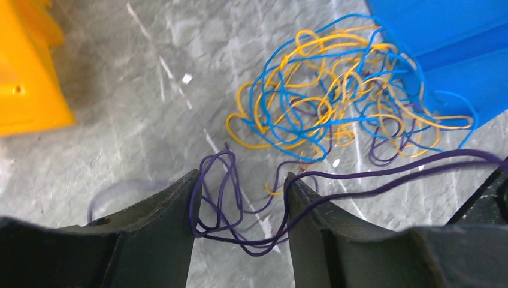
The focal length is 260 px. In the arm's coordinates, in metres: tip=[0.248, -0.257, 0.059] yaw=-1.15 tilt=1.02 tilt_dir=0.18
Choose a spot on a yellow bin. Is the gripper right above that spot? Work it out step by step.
Yellow bin: at (34, 109)
Spot straight below the gripper: (222, 174)
Gap right in the picture: about -0.102 m
Gap up in the picture: about 0.031 m
Picture right, in the arm's axes = (cos(yaw), sin(yaw)) = (cos(-1.15), sin(-1.15)) = (0.408, -0.913)
Picture up, in the arm's axes = (-sin(yaw), cos(yaw)) = (0.913, 0.408)
Move = gap right * picture right + gap up * picture up = -0.102 * (0.408, -0.913) + 0.031 * (0.913, 0.408) = (-0.013, 0.106) m
Goal = tip + move = (0.248, -0.257) + (-0.013, 0.106) = (0.235, -0.151) m
Distance to move = sqrt((-0.013)^2 + 0.106^2) = 0.107 m
Lined up (within 0.02 m)? 0.107 >= 0.02, so no
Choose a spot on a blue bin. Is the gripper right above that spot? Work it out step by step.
Blue bin: at (450, 33)
Spot straight below the gripper: (222, 174)
Gap right in the picture: about 0.156 m
Gap up in the picture: about 0.107 m
Picture right, in the arm's axes = (cos(yaw), sin(yaw)) = (cos(-1.15), sin(-1.15)) = (0.408, -0.913)
Picture up, in the arm's axes = (-sin(yaw), cos(yaw)) = (0.913, 0.408)
Move = gap right * picture right + gap up * picture up = 0.156 * (0.408, -0.913) + 0.107 * (0.913, 0.408) = (0.161, -0.099) m
Goal = tip + move = (0.248, -0.257) + (0.161, -0.099) = (0.409, -0.356) m
Distance to move = sqrt(0.161^2 + (-0.099)^2) = 0.189 m
Lined up (within 0.02 m)? 0.189 >= 0.02, so no
